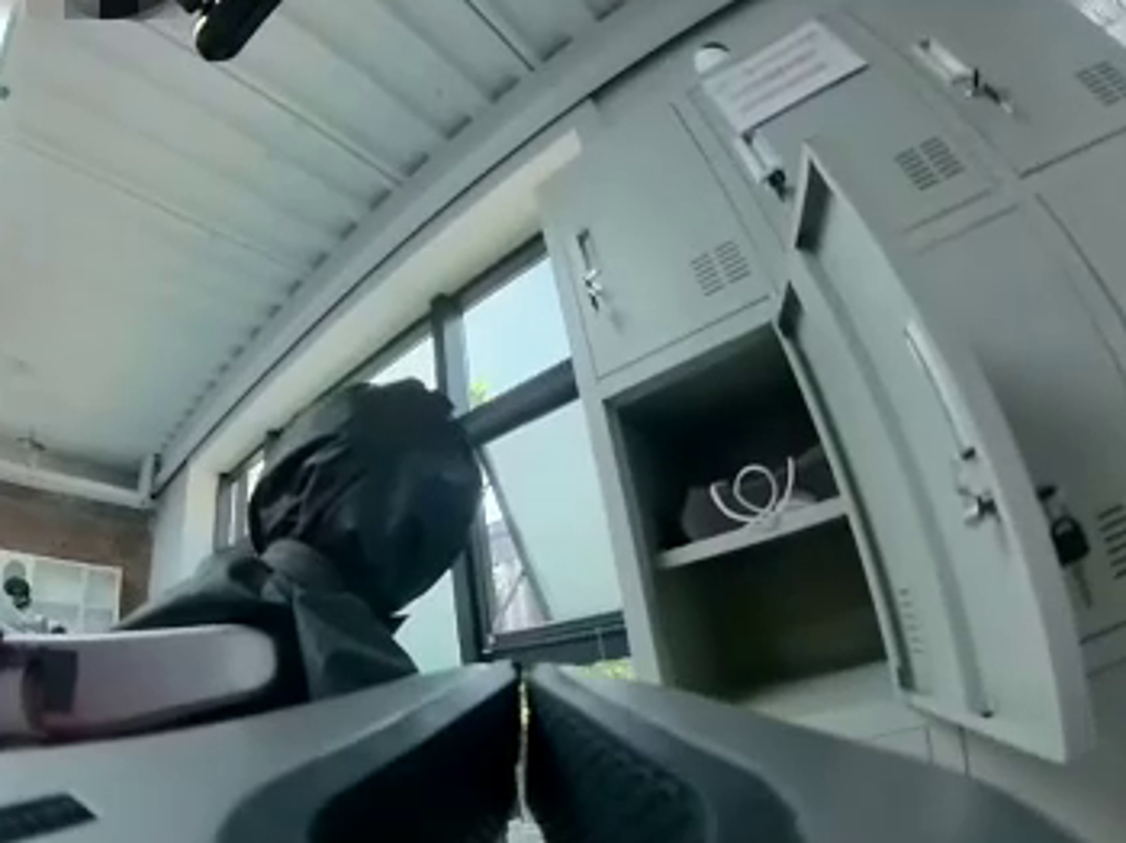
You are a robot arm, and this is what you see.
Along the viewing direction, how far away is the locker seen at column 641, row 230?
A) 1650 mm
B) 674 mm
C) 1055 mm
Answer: B
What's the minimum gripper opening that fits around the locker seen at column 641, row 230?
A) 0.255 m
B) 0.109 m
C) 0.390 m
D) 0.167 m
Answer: A
